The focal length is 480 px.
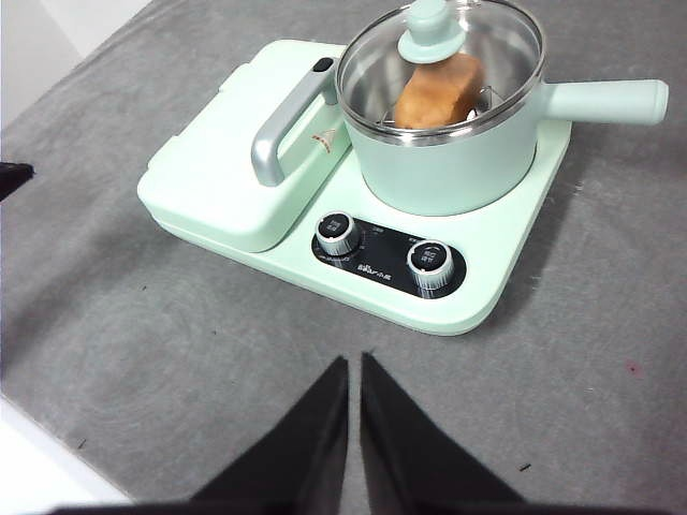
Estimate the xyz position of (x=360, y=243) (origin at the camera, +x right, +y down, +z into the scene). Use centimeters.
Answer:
(0.7, -1.1, 39.9)

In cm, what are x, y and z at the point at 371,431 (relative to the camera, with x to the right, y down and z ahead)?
(0.4, 3.6, 9.9)

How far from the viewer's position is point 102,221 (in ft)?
1.936

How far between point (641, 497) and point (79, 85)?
919 mm

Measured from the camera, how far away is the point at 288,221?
420mm

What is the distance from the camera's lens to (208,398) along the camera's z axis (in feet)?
1.368

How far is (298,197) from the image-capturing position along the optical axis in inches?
16.73

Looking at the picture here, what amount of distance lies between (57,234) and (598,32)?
687 mm

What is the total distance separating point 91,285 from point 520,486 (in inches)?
18.23

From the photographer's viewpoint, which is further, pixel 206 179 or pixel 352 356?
pixel 206 179

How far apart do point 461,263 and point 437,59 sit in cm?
14.7

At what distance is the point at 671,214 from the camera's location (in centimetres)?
40.8

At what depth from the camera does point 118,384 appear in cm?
44.8

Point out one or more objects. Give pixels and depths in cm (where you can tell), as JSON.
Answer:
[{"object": "glass lid", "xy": [441, 67]}, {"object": "pot", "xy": [450, 161], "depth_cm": 34.7}, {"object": "potato", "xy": [439, 93], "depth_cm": 36.5}, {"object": "griddle cover", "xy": [225, 177], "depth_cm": 44.0}]

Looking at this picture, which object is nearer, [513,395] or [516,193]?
[513,395]

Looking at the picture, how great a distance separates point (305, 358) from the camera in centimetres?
41.5

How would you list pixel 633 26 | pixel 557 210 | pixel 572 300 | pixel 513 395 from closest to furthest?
pixel 513 395
pixel 572 300
pixel 557 210
pixel 633 26

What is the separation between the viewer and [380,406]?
0.094 meters
